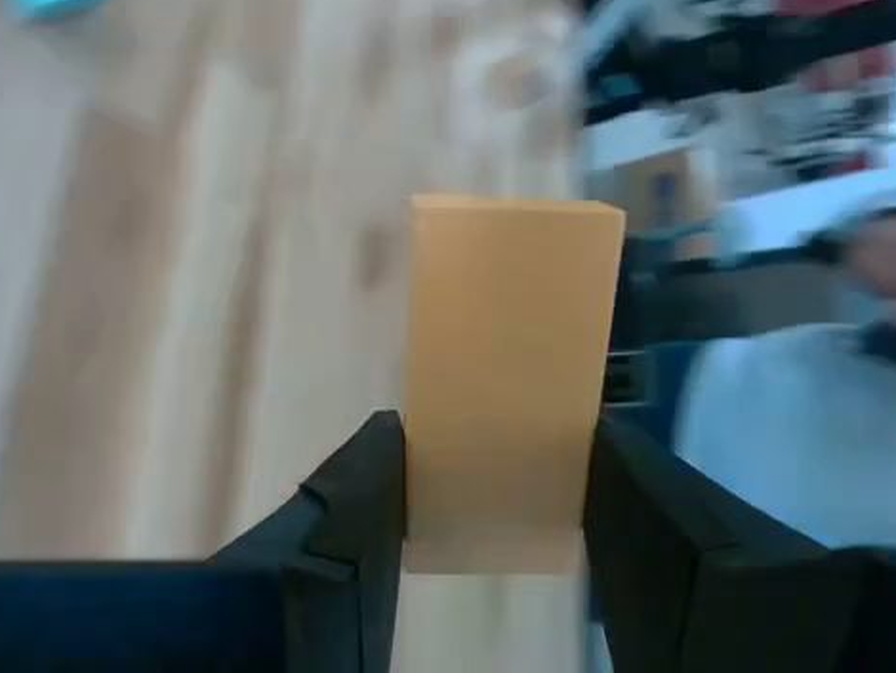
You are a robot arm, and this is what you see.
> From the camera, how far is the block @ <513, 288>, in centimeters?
9.0cm.
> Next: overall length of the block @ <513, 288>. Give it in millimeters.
59mm.
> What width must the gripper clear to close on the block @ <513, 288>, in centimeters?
2.9cm.
